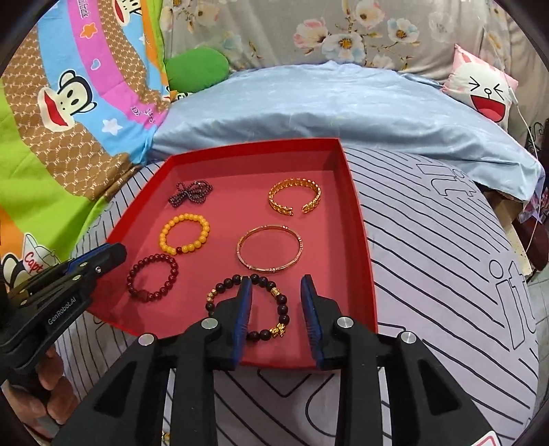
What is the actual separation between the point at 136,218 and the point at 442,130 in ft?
1.846

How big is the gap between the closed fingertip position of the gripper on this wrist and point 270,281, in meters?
0.038

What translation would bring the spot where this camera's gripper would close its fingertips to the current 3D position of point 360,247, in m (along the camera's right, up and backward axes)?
(0.058, 0.025, -0.012)

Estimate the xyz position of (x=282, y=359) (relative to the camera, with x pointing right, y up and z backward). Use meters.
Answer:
(0.005, -0.090, -0.130)

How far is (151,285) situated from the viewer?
18.5cm

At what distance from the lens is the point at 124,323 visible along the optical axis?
0.157 meters

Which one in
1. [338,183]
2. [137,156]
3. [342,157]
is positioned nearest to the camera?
[342,157]

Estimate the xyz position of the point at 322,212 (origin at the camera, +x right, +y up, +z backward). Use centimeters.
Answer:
(4.9, 1.9, -22.0)

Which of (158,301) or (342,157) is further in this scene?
(342,157)

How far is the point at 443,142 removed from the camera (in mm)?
316

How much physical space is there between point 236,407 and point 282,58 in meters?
1.262

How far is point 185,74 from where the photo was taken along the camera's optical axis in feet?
2.406

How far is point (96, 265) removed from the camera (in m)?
0.116

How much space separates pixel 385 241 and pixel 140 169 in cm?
53.7

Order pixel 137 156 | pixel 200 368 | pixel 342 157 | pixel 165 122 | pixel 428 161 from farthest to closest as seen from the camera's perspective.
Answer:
1. pixel 165 122
2. pixel 137 156
3. pixel 428 161
4. pixel 342 157
5. pixel 200 368

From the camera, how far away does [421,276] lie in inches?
5.99

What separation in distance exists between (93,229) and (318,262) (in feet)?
1.235

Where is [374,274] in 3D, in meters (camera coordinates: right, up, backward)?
(0.083, -0.037, -0.164)

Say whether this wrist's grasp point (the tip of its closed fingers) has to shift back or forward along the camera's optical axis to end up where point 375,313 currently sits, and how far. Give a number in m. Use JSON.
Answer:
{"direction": "back", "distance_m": 0.034}

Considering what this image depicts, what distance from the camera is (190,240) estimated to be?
22.0cm

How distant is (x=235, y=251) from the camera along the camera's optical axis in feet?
0.664

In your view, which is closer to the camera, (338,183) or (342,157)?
(342,157)

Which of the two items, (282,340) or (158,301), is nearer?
(282,340)

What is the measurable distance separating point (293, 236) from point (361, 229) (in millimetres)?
78

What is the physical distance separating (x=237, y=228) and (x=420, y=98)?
0.688 m

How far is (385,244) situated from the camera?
18.1 centimetres

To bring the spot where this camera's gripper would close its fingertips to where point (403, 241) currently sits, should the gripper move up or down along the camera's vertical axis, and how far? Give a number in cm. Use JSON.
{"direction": "up", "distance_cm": 2.6}
